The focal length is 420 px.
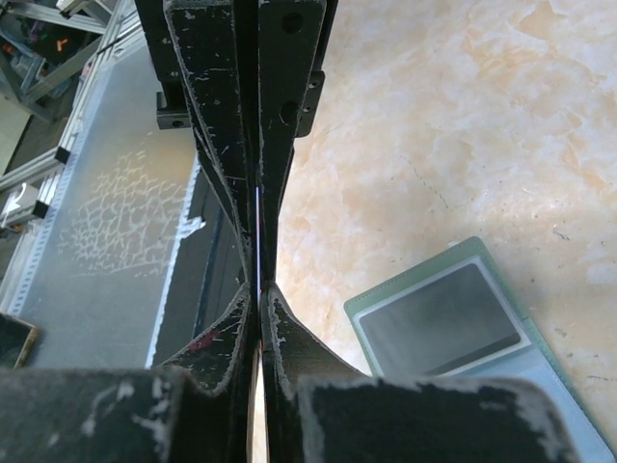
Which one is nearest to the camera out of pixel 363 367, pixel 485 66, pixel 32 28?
pixel 363 367

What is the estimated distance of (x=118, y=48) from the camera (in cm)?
87.6

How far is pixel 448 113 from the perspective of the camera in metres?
0.361

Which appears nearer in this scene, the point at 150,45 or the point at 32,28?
the point at 150,45

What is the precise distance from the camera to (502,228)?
0.298m

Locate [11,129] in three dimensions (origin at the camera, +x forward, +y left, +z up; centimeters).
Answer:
(403.1, 307.9, 105.6)

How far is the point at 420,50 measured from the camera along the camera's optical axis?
40.8 centimetres

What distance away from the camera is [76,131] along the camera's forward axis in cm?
80.2

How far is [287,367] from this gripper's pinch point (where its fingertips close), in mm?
72

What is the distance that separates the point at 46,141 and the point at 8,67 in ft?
2.124

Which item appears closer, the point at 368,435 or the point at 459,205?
the point at 368,435

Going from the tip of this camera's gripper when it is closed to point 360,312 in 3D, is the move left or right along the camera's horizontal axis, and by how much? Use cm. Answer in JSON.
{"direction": "right", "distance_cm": 5.3}

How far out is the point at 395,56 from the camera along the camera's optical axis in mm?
423

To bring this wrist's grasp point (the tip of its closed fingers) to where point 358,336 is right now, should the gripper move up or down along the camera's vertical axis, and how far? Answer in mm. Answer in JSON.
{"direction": "down", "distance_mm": 52}

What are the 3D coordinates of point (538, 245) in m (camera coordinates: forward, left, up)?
(0.281, -0.147, -0.009)

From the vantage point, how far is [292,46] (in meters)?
0.139

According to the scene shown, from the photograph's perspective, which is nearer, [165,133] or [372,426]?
[372,426]

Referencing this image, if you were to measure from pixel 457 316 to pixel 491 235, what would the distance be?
0.218 feet

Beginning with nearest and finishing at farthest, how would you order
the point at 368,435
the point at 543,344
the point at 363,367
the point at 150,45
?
the point at 368,435
the point at 150,45
the point at 543,344
the point at 363,367

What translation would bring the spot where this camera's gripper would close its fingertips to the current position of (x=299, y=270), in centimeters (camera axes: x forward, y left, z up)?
(22.7, -0.8, -1.3)

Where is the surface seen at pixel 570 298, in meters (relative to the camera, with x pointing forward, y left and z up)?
(0.260, -0.154, -0.040)

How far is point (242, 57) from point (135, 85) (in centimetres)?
69.7

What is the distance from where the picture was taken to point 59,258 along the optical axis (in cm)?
61.6

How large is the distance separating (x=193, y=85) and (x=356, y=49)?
0.360 meters

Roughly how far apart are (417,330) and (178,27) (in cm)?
22.8

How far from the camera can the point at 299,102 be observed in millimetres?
155

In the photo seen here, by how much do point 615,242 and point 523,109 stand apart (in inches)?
4.72
